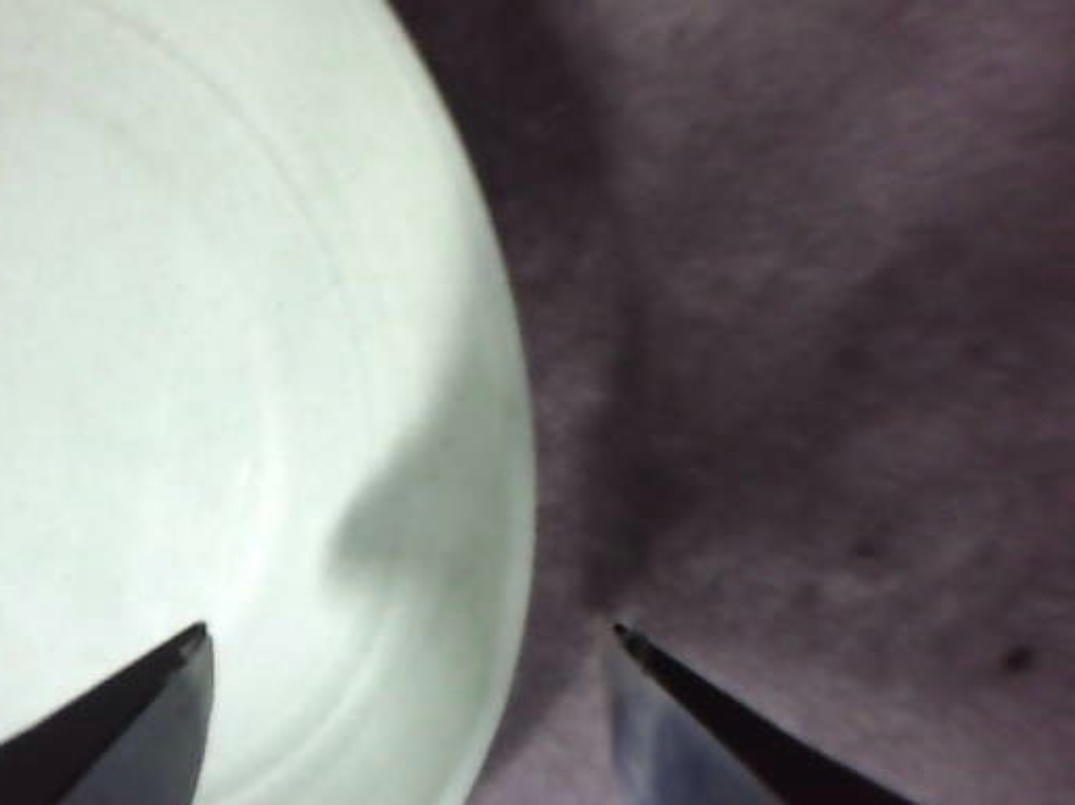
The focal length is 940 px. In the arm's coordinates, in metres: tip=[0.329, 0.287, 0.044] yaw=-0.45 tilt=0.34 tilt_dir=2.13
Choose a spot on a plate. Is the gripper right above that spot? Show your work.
Plate: at (128, 331)
Going straight down, the gripper lands at: (466, 638)
Offset right in the image ≈ -0.058 m
Offset up in the image ≈ 0.044 m
Image right, in the arm's axes = (cos(yaw), sin(yaw)) = (cos(-0.45), sin(-0.45)) = (0.900, -0.435)
Image up, in the arm's axes = (-sin(yaw), cos(yaw)) = (0.435, 0.900)
Move = offset right × image right + offset up × image up = -0.058 × (0.900, -0.435) + 0.044 × (0.435, 0.900) = (-0.033, 0.065) m
New position = tip + move = (0.329, 0.287) + (-0.033, 0.065) = (0.296, 0.352) m
Distance to move = √((-0.033)² + 0.065²) = 0.073 m
Lined up (within 0.02 m)? 0.073 ≥ 0.02, so no
